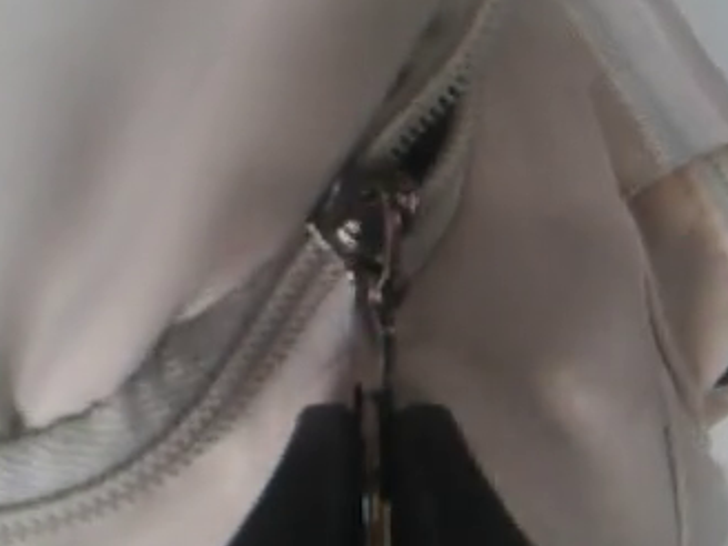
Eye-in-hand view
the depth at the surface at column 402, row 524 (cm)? about 9.4 centimeters
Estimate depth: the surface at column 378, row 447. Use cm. about 10.6 centimeters
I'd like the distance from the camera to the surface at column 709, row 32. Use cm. about 33.8 centimeters
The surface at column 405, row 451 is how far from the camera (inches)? about 4.1 inches
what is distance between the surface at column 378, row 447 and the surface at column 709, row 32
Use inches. about 10.7 inches
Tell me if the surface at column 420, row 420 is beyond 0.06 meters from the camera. yes
